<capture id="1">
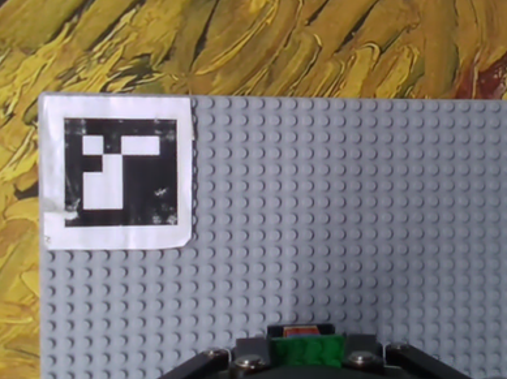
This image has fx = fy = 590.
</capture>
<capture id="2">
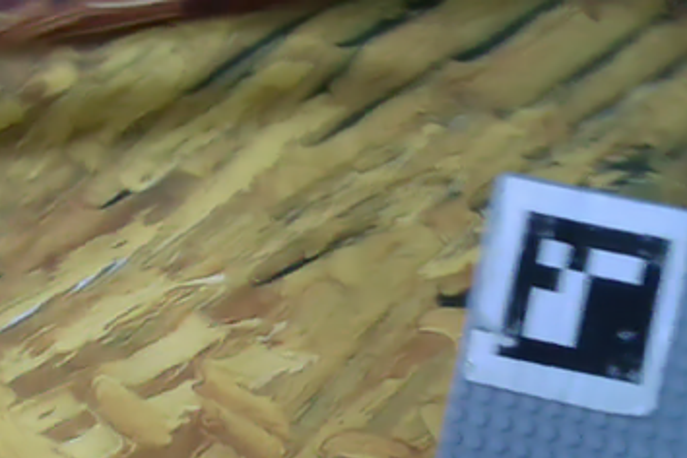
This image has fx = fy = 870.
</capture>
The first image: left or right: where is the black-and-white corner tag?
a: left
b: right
a
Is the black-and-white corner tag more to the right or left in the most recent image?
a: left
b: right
b
